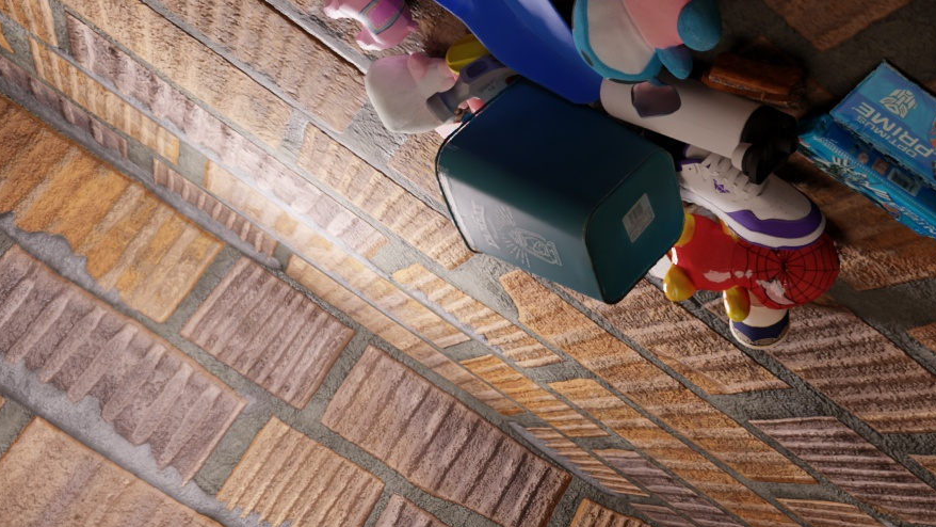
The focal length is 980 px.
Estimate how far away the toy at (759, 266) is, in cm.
121.4
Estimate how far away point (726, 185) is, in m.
1.075
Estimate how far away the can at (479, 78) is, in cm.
125.7
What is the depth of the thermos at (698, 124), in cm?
103.0
